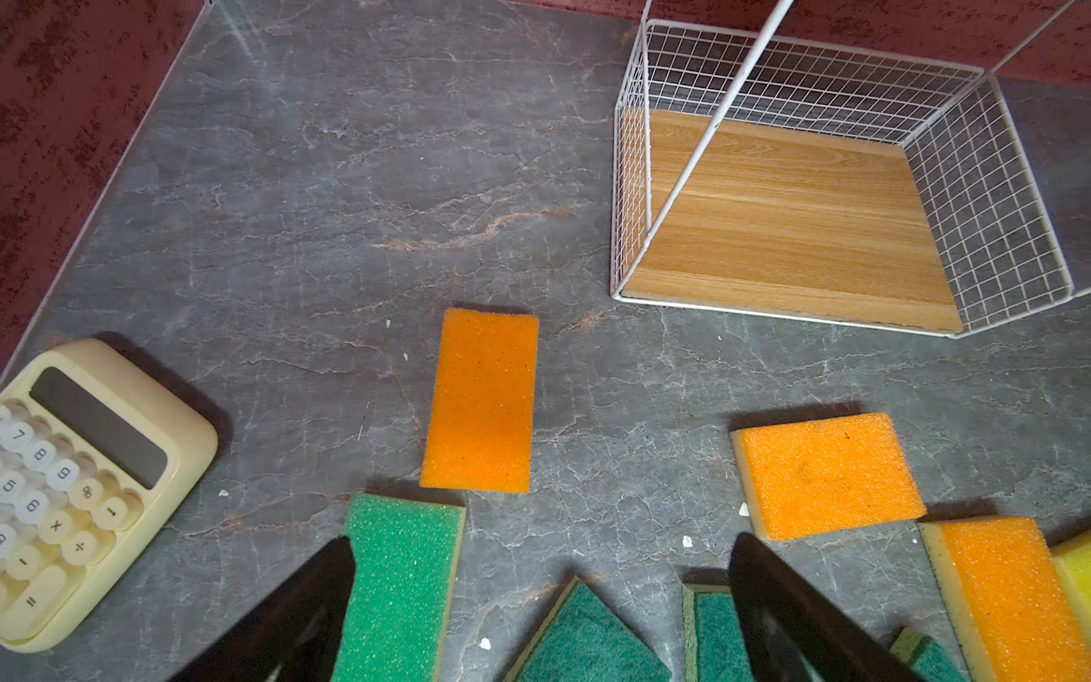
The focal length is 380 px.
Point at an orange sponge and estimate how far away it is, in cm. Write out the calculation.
Location: (480, 402)
Edges: (434, 397), (533, 404)
Span in the image = √((533 - 434)² + (404 - 397)²) = 99 px
Physical span ≈ 6.8 cm
Distance = focal length · physical span / span in the image = 380 · 6.8 / 99 = 26.1 cm
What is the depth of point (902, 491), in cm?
26.5
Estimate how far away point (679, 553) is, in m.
0.260
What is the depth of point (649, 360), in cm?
30.4
